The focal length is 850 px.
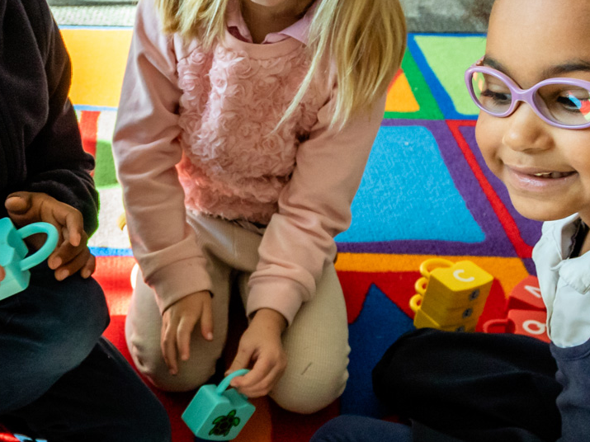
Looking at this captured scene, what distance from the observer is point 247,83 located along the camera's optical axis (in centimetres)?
111

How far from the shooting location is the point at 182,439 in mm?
1104

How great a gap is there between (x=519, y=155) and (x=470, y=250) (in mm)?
713

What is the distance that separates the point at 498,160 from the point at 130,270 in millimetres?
673

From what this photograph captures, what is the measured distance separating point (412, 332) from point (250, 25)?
0.45 m

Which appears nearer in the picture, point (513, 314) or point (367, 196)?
point (513, 314)

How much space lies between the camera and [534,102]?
0.77 meters

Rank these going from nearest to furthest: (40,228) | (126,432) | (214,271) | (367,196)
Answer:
(40,228), (126,432), (214,271), (367,196)

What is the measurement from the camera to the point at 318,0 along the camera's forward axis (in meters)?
1.08

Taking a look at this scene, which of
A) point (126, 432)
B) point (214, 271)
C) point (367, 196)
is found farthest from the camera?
point (367, 196)

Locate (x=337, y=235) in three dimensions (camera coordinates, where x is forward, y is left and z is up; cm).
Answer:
(143, -6, -2)

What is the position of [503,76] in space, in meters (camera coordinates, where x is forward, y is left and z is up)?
(0.79, -0.17, 0.13)

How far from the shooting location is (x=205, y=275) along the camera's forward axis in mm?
1123

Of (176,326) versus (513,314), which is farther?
(513,314)

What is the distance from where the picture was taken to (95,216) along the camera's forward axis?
1.05m

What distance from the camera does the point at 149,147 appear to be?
1.12m

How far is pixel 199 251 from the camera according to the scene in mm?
1138

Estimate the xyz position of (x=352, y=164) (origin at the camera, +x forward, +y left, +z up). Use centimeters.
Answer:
(115, -7, 7)

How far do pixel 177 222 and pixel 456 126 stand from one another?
849mm

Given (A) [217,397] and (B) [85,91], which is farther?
(B) [85,91]

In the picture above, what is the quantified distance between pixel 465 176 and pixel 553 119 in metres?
0.90

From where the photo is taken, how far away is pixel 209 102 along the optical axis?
3.72ft

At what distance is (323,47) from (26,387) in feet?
1.75
